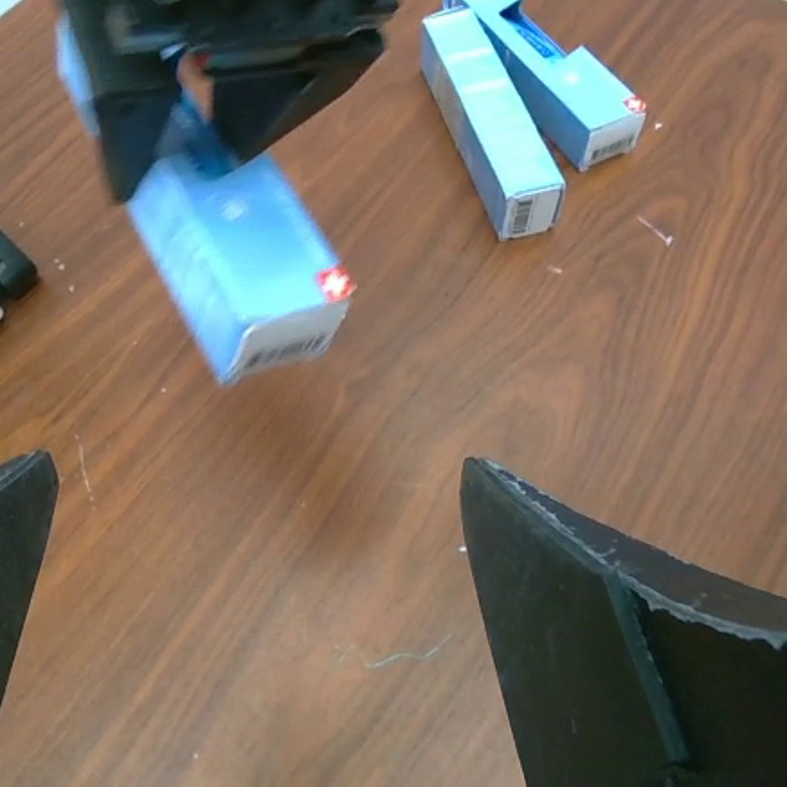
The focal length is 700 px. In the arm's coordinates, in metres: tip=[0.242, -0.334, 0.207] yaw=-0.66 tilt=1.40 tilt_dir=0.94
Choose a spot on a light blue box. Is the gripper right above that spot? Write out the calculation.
Light blue box: at (256, 281)
Going straight down, the gripper lands at: (333, 641)
Gap right in the picture ≈ -0.007 m
Gap up in the picture ≈ 0.076 m
Picture right, in the arm's axes = (cos(yaw), sin(yaw)) = (cos(-0.66), sin(-0.66)) = (0.790, -0.613)
Picture up, in the arm's axes = (-sin(yaw), cos(yaw)) = (0.613, 0.790)
Move = gap right * picture right + gap up * picture up = -0.007 * (0.790, -0.613) + 0.076 * (0.613, 0.790) = (0.041, 0.064) m
Target = tip + move = (0.242, -0.334) + (0.041, 0.064) = (0.283, -0.270) m
Length of the move = sqrt(0.041^2 + 0.064^2) = 0.076 m
Lined up (within 0.02 m)? 0.076 >= 0.02, so no
